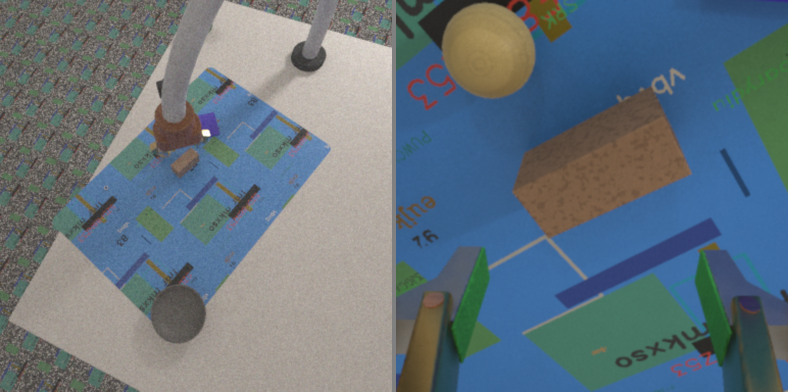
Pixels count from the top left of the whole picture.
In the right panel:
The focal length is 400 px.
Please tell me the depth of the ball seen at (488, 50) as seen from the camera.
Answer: Around 13.3 centimeters
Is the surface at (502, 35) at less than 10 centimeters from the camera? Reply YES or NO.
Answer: NO
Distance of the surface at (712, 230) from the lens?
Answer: Around 21.6 centimeters
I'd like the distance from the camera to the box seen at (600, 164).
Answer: Around 15.2 centimeters
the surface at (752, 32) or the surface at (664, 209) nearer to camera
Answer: The surface at (752, 32)
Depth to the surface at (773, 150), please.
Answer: Around 18.9 centimeters
